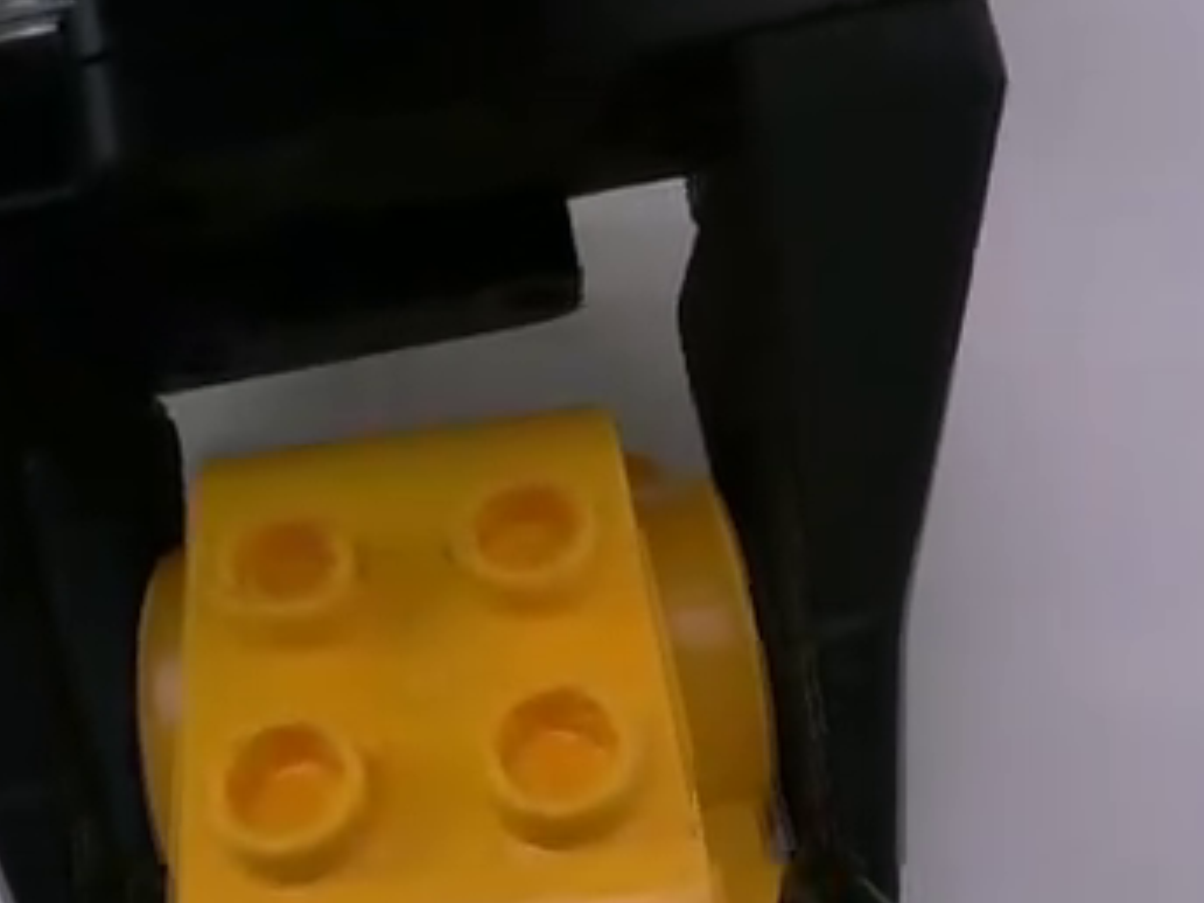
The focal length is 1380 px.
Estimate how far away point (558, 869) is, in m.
0.090
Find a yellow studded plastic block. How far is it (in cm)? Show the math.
Location: (456, 750)
Edges: (172, 861), (763, 828)
Size in pixels = sqrt((763 - 172)^2 + (861 - 828)^2) = 592 px
Physical size: about 4.4 cm
Depth = focal length * physical size / size in pixels = 1380 * 4.4 / 592 = 10.3 cm
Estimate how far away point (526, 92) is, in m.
0.100
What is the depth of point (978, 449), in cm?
17.0
